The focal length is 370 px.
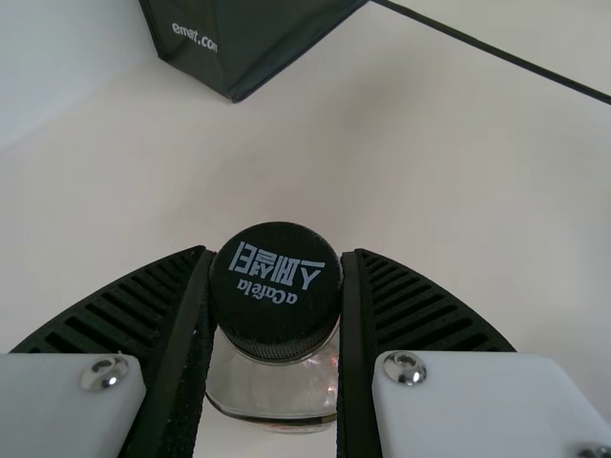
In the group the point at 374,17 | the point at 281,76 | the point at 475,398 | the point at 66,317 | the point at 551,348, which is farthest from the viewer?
the point at 374,17

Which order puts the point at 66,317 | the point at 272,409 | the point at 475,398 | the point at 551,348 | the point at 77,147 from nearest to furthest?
1. the point at 475,398
2. the point at 66,317
3. the point at 272,409
4. the point at 551,348
5. the point at 77,147

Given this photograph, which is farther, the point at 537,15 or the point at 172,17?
the point at 537,15

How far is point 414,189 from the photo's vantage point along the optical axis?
1.202 ft

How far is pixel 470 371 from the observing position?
6.7 cm

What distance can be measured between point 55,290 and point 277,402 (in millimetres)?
274

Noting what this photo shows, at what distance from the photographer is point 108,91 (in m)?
0.426

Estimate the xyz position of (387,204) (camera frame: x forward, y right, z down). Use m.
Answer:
(0.356, 0.078, -0.018)

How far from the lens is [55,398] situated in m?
0.063

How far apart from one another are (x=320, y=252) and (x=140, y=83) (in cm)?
41.3

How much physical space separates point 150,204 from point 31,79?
177mm

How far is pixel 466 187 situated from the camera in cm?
36.9

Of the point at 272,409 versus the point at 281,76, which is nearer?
the point at 272,409

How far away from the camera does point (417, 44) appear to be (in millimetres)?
484

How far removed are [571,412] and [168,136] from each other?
0.402 m

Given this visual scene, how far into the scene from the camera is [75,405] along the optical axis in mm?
61

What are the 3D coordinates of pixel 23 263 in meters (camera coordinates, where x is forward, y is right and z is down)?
(0.317, -0.243, 0.035)

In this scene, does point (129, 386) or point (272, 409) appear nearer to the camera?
point (129, 386)

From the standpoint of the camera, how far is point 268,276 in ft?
0.359

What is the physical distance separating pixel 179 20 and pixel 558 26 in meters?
0.506

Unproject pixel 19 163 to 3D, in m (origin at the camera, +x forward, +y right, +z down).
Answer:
(0.370, -0.287, -0.060)

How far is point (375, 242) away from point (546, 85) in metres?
0.319

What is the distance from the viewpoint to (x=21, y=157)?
1.229 ft
